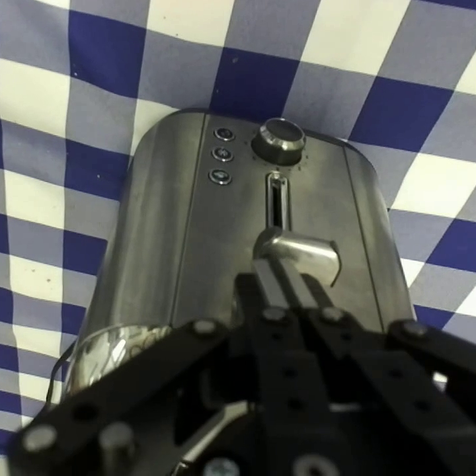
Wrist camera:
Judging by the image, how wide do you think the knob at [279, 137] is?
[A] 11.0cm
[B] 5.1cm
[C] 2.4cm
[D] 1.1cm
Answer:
C
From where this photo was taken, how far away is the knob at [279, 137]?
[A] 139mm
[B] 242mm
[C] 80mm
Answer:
B
